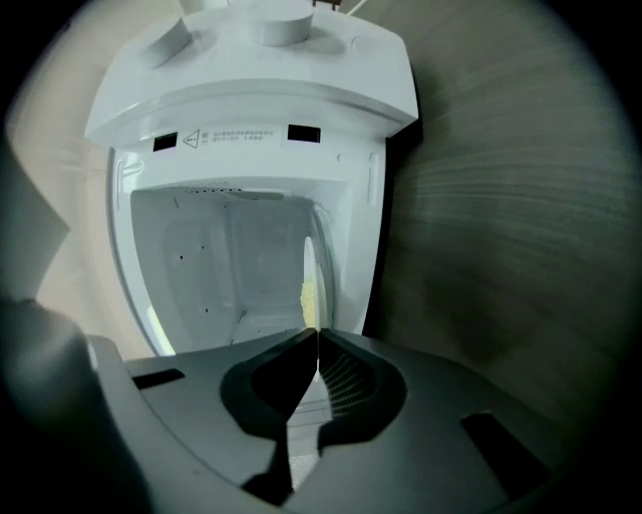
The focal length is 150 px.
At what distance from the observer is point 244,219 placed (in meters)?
0.304

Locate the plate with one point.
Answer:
(319,270)

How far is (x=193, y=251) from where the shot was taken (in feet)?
0.706

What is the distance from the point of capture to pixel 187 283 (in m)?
0.193

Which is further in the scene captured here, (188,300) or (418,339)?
(188,300)

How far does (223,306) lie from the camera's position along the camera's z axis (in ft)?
0.963

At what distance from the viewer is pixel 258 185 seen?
0.370 ft

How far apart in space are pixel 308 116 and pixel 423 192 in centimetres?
9.8

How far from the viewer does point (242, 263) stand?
33.2 cm

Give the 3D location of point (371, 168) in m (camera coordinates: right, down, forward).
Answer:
(0.040, -0.069, 0.105)

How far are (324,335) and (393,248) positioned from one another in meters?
0.098

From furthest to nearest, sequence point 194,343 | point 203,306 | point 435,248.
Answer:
1. point 203,306
2. point 194,343
3. point 435,248

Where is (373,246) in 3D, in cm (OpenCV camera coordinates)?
(4.4, -0.8, 12.2)

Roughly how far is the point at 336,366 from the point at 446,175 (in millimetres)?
141

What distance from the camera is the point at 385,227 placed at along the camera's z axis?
141 millimetres

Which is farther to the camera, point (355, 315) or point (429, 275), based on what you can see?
point (355, 315)

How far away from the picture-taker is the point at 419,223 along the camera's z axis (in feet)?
0.335

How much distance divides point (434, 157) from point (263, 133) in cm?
11.8
